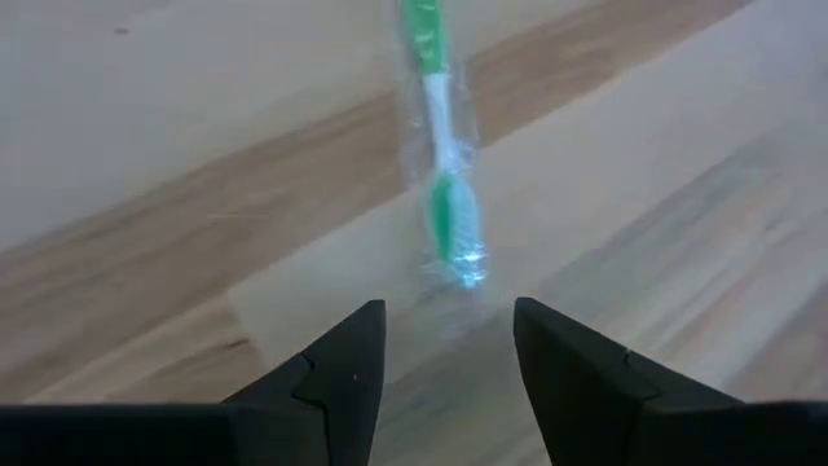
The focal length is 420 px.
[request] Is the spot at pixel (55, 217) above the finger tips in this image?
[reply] Yes
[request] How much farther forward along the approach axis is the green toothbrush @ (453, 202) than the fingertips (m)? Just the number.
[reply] 0.026
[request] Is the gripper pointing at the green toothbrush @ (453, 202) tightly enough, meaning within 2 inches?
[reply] Yes
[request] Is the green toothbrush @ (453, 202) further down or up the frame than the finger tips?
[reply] Up
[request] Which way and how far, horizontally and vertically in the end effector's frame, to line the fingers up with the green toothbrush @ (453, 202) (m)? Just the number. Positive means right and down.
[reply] 0.001, -0.022
